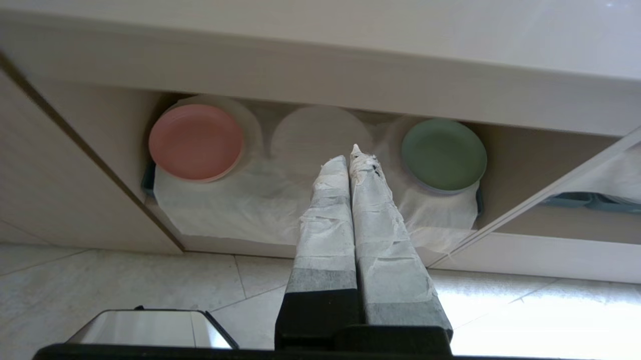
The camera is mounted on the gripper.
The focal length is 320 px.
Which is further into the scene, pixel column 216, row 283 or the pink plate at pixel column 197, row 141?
Pixel column 216, row 283

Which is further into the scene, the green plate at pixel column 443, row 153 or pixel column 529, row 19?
The green plate at pixel column 443, row 153

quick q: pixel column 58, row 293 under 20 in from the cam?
No

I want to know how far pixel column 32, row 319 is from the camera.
976 mm

